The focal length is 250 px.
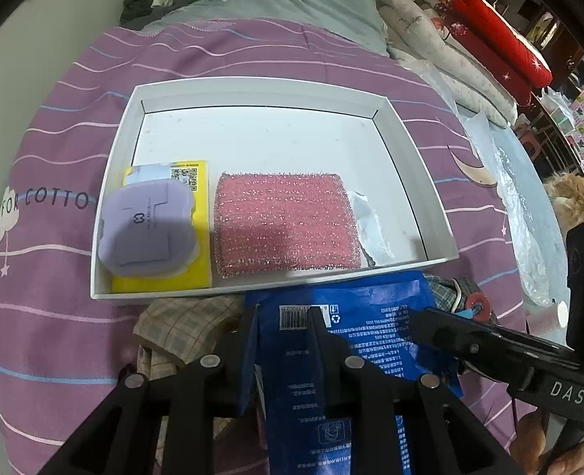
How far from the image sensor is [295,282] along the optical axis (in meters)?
0.137

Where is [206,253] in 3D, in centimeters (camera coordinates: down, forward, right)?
(1.0, 15.3, -5.5)

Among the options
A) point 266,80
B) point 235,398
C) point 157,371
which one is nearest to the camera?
point 235,398

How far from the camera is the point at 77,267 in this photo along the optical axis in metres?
0.121

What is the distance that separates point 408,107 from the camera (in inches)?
10.69

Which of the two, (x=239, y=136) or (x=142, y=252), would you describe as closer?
(x=142, y=252)

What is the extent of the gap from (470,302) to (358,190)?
135 mm

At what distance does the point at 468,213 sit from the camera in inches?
9.35

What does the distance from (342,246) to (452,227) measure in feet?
0.488

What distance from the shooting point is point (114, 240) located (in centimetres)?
12.2

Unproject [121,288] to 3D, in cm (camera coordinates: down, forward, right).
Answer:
(3.1, 12.8, -10.7)

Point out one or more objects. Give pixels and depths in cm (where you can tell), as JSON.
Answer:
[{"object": "purple striped bedspread", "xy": [58, 269]}, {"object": "red cushion", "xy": [503, 36]}, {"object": "white tray", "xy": [119, 244], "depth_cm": 12.2}, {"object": "yellow packet", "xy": [197, 277], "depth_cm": 14.5}]

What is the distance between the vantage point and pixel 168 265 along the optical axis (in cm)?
13.0

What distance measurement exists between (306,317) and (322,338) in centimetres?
3.1

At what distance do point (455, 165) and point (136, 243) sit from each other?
337 millimetres

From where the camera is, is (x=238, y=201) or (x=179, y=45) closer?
(x=238, y=201)

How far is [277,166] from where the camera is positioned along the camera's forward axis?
210 millimetres

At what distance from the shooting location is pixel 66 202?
0.125 m
